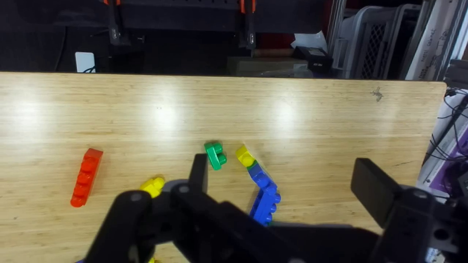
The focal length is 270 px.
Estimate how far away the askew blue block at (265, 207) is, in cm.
71.6
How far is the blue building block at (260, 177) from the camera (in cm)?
61.5
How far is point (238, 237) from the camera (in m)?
0.081
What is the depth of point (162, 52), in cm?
149.9
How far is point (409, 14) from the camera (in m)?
1.205
